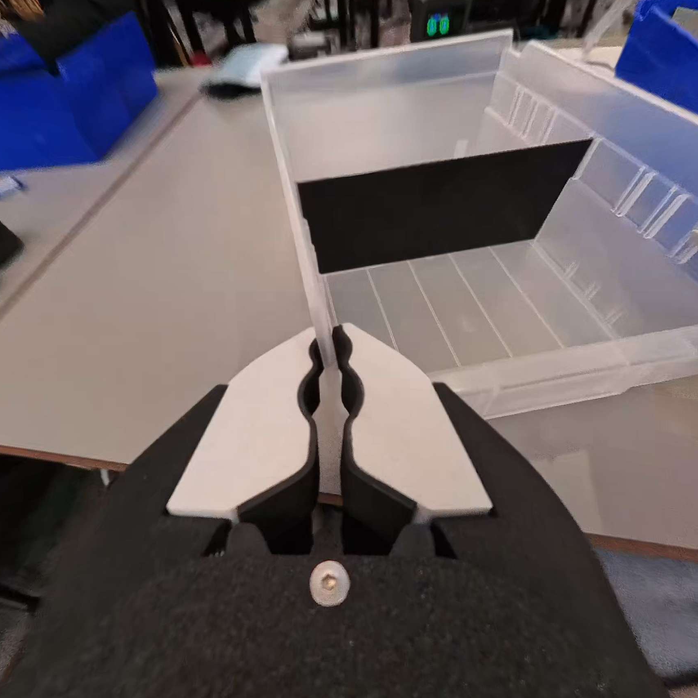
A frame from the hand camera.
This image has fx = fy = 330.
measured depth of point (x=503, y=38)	27.5 cm
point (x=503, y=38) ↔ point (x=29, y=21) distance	78.9 cm
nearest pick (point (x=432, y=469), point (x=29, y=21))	Point (x=432, y=469)
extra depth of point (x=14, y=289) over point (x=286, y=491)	24.3 cm
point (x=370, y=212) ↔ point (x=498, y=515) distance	20.9 cm
